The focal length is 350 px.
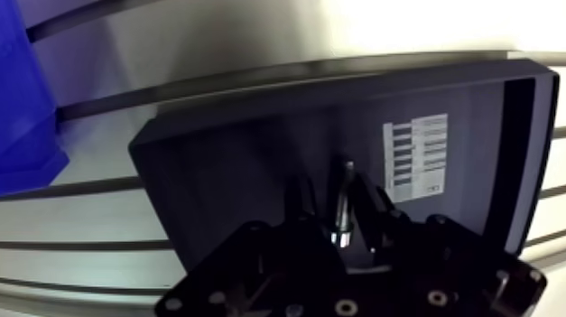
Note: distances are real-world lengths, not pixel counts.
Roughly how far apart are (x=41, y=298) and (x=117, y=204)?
182 millimetres

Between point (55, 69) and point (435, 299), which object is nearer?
point (435, 299)

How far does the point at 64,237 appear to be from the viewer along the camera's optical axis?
215 mm

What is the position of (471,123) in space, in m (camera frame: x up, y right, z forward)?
(0.019, 0.101, 0.166)

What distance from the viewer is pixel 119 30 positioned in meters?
0.148

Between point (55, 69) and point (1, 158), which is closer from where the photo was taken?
point (1, 158)

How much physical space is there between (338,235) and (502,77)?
11.8 cm

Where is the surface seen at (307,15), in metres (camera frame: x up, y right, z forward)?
(0.065, 0.011, 0.148)

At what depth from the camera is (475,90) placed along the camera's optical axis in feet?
0.515

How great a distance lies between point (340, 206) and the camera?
179 mm

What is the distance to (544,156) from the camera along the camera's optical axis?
149 millimetres

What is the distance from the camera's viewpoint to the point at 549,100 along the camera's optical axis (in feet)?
0.440

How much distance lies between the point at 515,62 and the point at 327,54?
0.100 meters

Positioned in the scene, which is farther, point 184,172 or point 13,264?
point 13,264

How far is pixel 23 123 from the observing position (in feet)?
0.446

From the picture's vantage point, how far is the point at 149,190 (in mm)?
156

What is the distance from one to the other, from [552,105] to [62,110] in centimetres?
26.7
